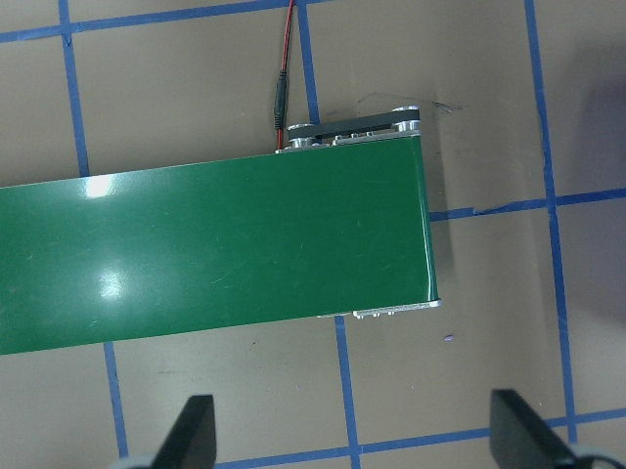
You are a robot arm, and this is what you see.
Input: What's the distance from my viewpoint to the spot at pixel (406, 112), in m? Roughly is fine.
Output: About 0.40 meters
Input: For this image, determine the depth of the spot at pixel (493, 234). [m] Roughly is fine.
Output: About 0.48 meters
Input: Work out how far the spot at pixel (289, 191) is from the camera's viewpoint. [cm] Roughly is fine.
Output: About 41 centimeters
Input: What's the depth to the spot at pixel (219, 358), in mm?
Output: About 478 millimeters
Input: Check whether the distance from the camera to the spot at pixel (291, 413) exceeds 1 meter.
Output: No
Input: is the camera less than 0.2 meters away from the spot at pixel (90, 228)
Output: No
